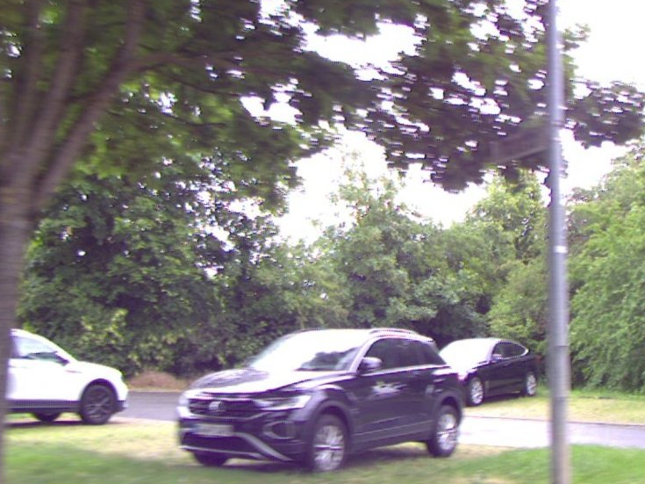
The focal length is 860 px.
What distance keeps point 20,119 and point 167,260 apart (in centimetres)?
2092

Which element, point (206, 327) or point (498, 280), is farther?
point (498, 280)

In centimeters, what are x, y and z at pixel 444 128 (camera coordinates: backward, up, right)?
(-861, 106, 120)

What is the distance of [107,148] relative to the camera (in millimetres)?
10194

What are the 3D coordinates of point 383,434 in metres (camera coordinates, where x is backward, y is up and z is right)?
(-9.66, -2.10, 0.69)

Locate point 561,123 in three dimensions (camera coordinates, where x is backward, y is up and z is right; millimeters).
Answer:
(-8225, 1064, 2245)

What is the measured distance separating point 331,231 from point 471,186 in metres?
27.1

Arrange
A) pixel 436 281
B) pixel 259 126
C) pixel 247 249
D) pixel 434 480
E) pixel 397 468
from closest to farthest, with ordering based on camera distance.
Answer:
pixel 434 480, pixel 397 468, pixel 259 126, pixel 247 249, pixel 436 281

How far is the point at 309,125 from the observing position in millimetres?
9297

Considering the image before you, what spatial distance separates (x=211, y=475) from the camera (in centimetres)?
799

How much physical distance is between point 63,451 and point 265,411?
3180 millimetres

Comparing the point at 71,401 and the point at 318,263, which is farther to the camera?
the point at 318,263

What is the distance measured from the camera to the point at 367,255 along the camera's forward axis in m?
34.3

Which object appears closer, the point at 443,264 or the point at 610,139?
the point at 610,139

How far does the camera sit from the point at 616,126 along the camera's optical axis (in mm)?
7759

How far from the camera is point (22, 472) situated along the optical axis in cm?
815

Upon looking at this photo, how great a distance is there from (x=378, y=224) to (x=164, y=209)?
32.2 ft

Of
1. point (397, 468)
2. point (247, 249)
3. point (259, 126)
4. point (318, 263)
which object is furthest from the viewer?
point (318, 263)

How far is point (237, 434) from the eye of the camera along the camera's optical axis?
8.48 metres

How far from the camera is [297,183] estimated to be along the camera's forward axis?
37.2ft

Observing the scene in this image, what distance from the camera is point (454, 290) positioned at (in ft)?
119

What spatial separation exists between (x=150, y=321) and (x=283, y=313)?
558 cm

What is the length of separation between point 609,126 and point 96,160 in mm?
5878
